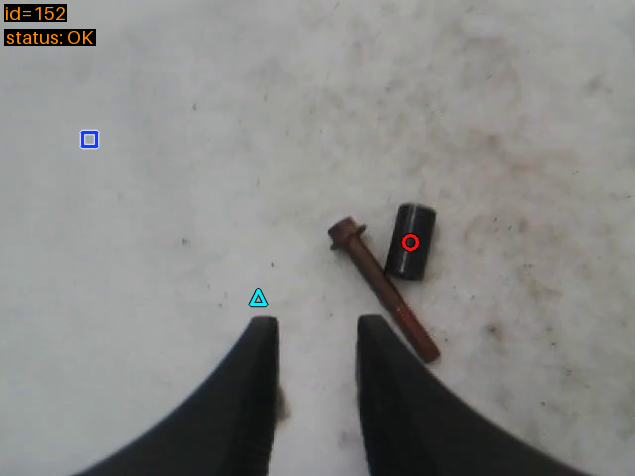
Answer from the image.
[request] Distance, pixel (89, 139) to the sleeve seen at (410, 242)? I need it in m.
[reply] Approx. 0.184 m
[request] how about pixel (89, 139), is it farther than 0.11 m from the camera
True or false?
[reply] True
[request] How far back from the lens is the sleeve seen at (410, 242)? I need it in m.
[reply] Approx. 0.220 m
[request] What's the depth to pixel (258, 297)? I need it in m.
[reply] Approx. 0.235 m
